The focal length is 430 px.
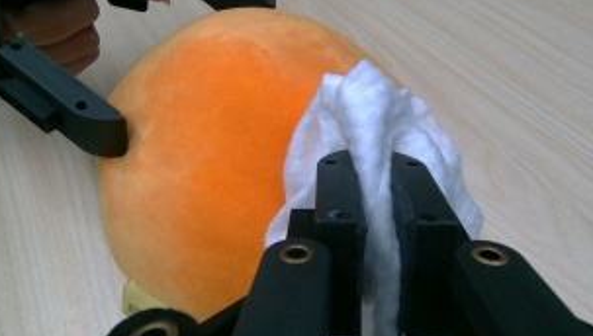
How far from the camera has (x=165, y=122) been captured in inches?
5.55

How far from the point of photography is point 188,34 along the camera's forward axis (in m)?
0.144

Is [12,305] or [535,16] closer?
[12,305]

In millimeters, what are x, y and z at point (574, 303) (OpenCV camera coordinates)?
(117, 57, 172)

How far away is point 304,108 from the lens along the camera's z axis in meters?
0.121

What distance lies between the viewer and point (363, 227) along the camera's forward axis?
0.076 m

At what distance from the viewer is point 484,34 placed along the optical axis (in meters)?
0.296

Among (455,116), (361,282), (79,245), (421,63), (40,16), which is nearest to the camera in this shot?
(361,282)

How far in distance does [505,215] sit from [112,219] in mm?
172

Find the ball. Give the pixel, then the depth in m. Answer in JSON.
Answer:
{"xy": [224, 145], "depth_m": 0.117}

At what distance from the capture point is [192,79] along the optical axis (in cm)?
13.7

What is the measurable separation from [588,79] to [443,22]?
0.106 m

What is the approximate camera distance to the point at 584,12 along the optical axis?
306mm

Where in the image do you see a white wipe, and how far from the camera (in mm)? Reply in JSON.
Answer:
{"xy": [370, 155], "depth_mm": 95}

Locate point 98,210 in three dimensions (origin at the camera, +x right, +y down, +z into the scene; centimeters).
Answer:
(-9.9, 2.1, 22.2)

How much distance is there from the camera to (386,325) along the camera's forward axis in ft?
0.273
